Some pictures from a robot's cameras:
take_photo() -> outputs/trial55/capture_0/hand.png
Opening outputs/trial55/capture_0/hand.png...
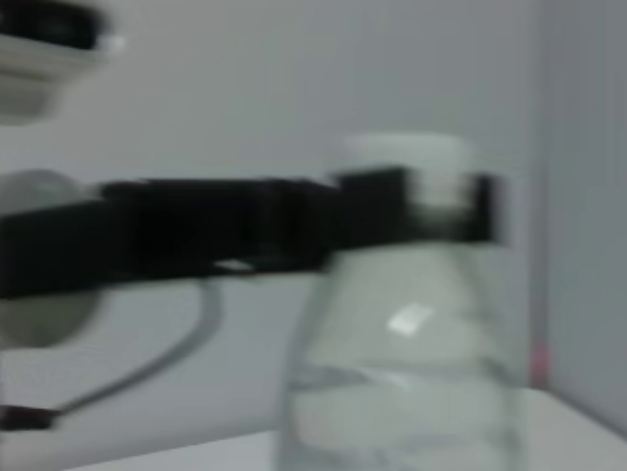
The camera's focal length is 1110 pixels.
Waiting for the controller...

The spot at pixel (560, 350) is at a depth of 81.9 centimetres.
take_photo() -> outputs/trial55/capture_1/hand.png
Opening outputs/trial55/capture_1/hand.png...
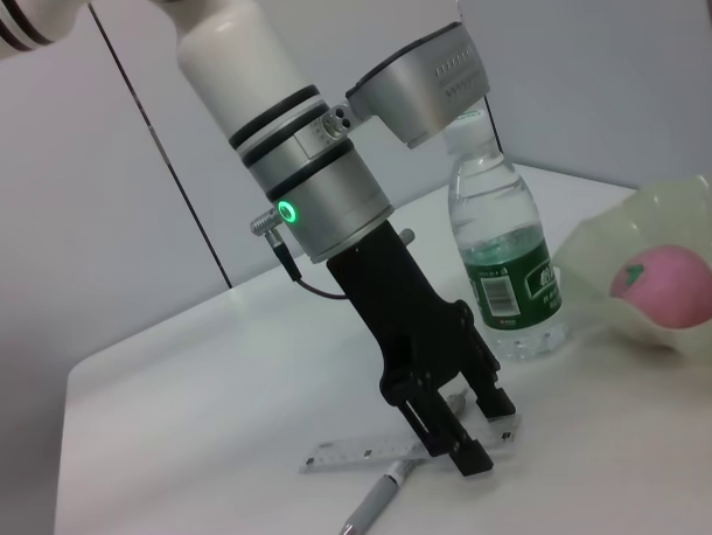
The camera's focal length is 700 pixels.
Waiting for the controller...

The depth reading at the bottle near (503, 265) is 47.6 centimetres.
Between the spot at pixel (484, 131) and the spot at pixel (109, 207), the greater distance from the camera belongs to the spot at pixel (109, 207).
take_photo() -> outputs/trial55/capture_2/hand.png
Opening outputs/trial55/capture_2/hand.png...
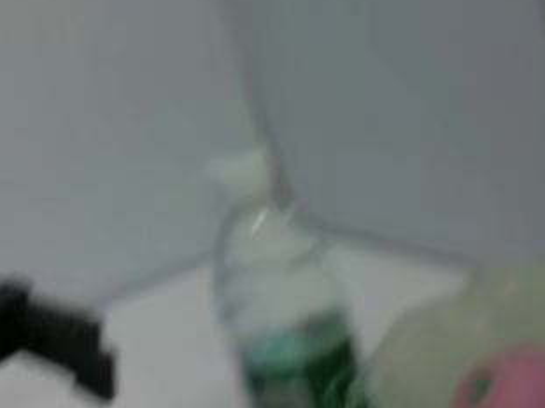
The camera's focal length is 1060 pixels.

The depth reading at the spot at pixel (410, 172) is 78.9 centimetres.
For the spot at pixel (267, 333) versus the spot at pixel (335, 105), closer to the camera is the spot at pixel (267, 333).
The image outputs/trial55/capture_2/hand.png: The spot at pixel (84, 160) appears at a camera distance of 89.9 centimetres.
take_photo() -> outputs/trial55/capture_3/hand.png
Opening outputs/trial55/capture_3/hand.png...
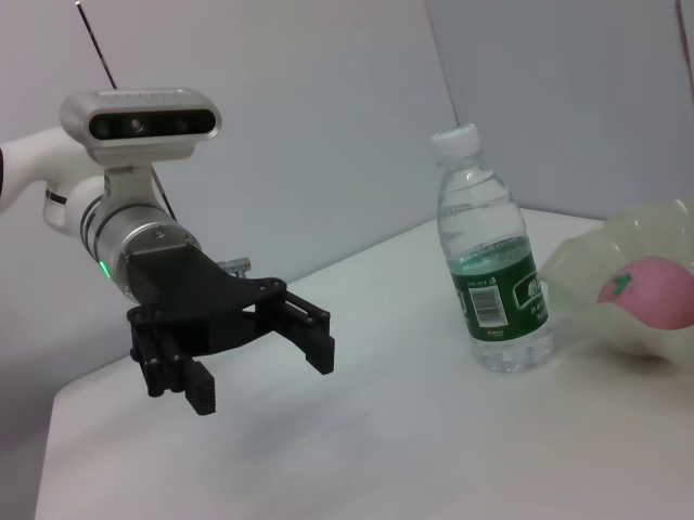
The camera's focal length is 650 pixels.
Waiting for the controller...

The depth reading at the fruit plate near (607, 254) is 52.6 centimetres.
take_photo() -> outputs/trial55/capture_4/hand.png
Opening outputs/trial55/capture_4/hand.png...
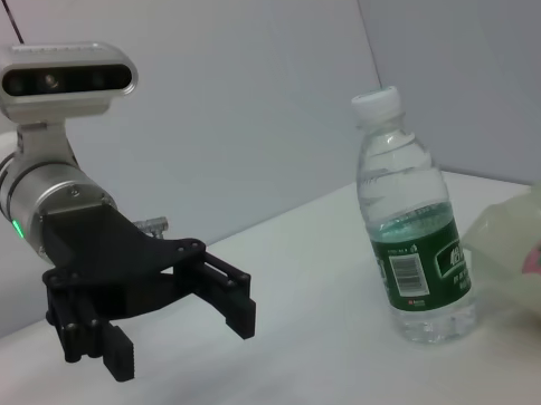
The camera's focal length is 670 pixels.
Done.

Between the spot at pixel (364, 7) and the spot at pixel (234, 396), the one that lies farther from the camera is the spot at pixel (364, 7).
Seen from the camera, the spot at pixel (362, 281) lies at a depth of 61.5 centimetres.
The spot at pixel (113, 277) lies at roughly 34.3 centimetres from the camera.
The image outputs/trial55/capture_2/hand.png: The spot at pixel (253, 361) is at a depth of 49.7 centimetres.
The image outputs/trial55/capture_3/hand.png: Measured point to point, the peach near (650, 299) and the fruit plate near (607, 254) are 11.7 centimetres apart.
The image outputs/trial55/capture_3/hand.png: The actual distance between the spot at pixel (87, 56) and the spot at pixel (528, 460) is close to 62.9 centimetres.
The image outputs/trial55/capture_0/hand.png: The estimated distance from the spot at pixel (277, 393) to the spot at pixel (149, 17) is 27.7 centimetres.
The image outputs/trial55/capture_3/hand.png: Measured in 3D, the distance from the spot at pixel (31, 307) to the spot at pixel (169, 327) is 50.4 centimetres.
